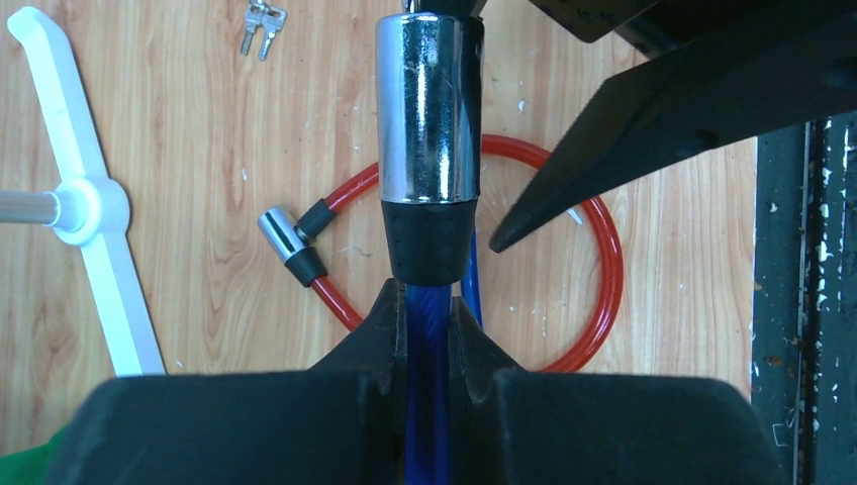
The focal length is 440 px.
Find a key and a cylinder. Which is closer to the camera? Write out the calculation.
Key: at (251, 27), depth ≈ 34.2 cm
Cylinder: at (426, 44), depth ≈ 8.6 cm
Depths: 8.6 < 34.2
Closer to the camera: cylinder
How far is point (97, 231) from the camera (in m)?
0.35
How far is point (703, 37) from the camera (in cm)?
9.8
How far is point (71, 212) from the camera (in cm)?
34.0
